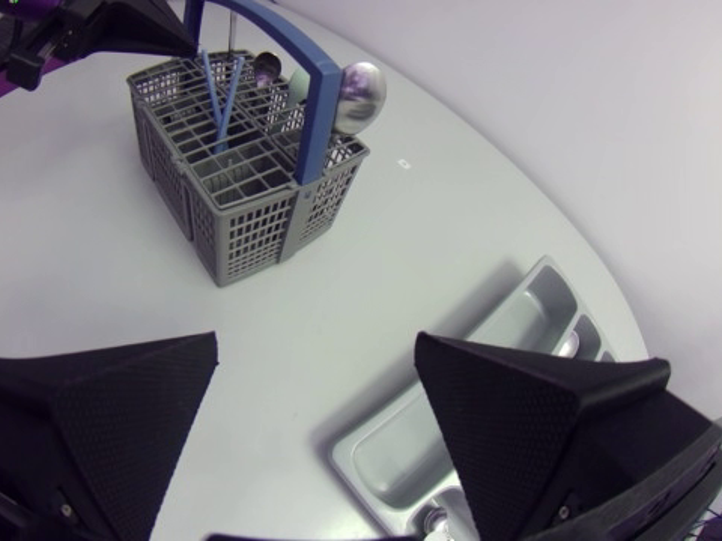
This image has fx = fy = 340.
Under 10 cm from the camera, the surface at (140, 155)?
Nope
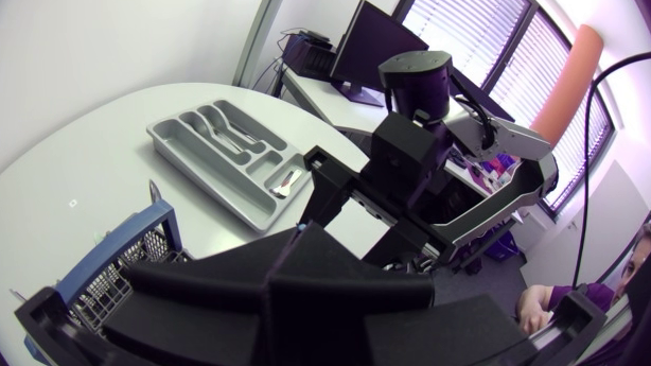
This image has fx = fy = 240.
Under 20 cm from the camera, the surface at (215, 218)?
Nope
